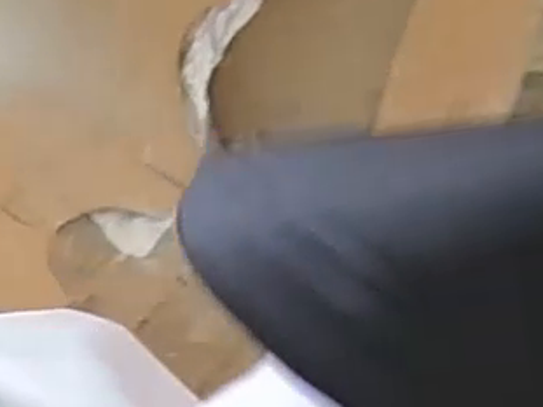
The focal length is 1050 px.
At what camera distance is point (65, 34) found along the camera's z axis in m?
1.021

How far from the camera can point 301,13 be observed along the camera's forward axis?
3.174ft

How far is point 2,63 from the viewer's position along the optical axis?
1.035 metres

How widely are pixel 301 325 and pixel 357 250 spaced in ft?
0.121

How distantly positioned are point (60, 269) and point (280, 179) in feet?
1.819

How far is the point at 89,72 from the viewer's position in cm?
100.1

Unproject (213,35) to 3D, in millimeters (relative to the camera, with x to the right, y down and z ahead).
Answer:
(-55, -158, 989)

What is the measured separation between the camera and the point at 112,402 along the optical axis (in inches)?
26.32

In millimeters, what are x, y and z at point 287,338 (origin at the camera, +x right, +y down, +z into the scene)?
(4, 44, 352)

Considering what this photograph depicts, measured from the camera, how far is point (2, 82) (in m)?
1.019

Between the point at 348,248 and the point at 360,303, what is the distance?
16 millimetres

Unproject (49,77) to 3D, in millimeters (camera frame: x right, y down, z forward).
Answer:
(-218, -123, 1011)

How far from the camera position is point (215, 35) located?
3.234 feet

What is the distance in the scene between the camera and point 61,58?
1.017 metres

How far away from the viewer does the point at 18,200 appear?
915 millimetres
